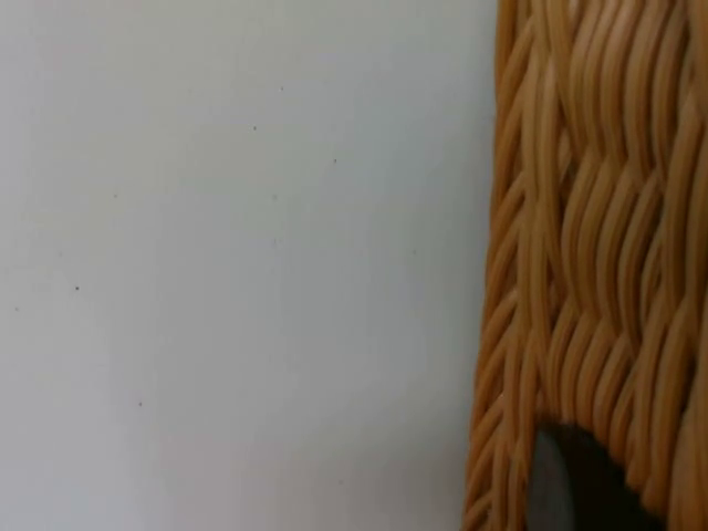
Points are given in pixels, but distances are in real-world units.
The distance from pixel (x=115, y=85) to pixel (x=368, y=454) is 0.13 metres.
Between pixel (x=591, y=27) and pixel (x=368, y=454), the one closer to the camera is pixel (x=591, y=27).
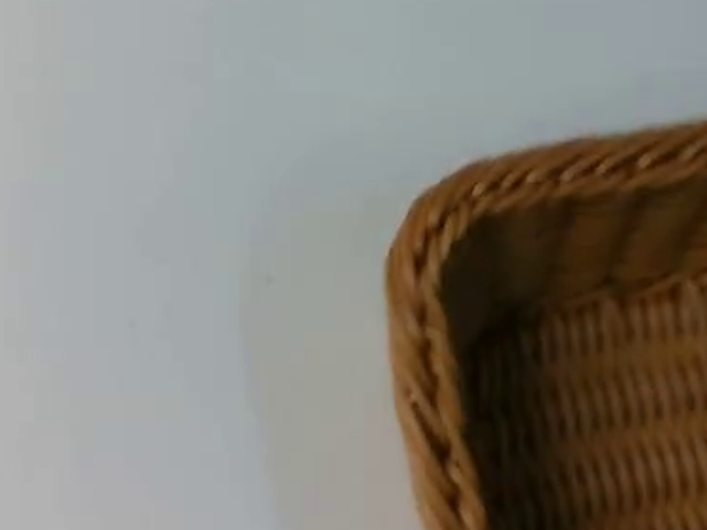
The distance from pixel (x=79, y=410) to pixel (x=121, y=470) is 0.02 metres.
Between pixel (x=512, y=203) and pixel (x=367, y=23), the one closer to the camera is pixel (x=512, y=203).
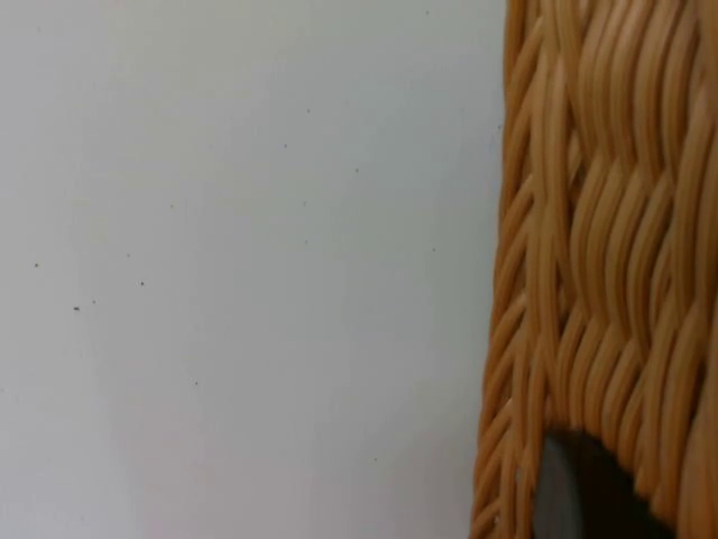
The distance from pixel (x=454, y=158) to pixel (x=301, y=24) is 0.07 metres.
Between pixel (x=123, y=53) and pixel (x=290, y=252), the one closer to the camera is pixel (x=123, y=53).
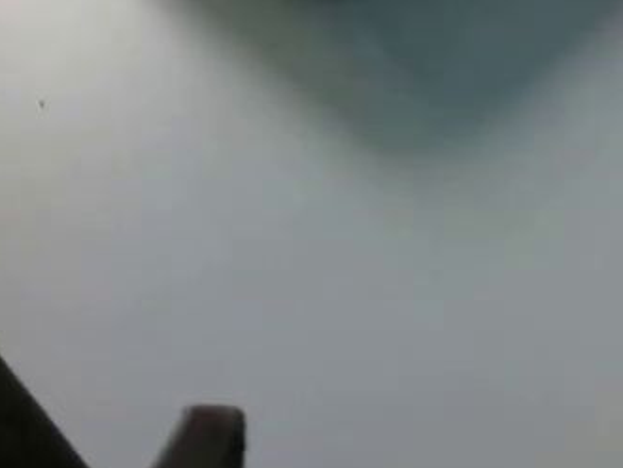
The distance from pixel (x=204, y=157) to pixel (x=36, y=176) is 0.07 metres.
